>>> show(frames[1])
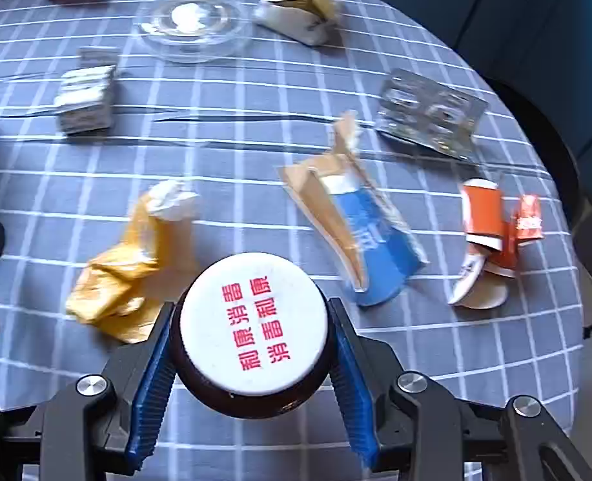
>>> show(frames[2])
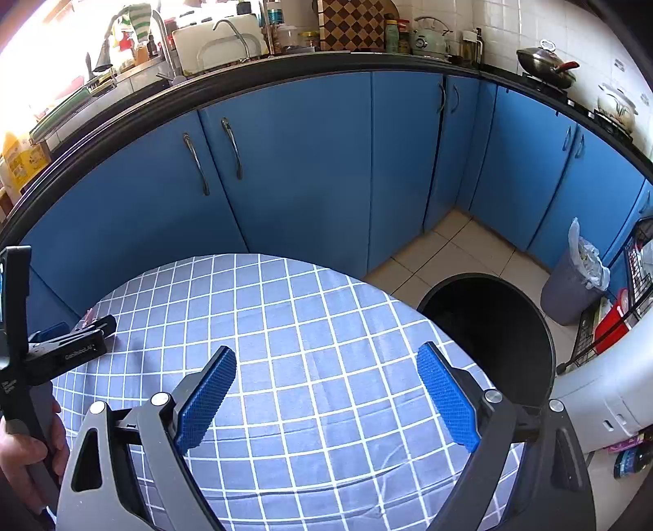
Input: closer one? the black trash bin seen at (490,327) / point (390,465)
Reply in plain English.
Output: It's point (390,465).
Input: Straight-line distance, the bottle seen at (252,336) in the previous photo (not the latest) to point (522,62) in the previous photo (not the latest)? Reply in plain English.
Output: I'd say 148.8 centimetres.
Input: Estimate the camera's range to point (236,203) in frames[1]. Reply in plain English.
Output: 19.6 centimetres or so.
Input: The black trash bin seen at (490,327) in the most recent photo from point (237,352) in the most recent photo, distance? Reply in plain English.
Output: Approximately 38.4 centimetres.
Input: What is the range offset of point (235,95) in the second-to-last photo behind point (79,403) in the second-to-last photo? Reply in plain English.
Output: The gap is 16.4 centimetres.
